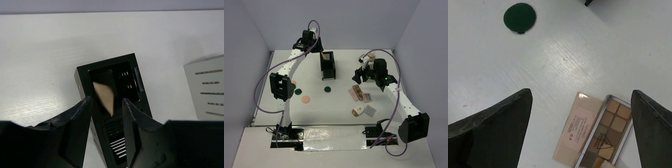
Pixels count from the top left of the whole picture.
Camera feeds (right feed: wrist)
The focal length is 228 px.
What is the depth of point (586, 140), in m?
0.322
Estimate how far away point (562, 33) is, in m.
0.373
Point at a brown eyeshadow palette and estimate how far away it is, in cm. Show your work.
Location: (610, 128)
Edge pixels: (588, 135), (620, 151)
Size in pixels = √((620 - 588)² + (151 - 135)²) = 36 px
True size ≈ 5.0 cm
Depth = focal length · true size / size in pixels = 228 · 5.0 / 36 = 31.7 cm
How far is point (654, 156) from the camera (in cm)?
9.7
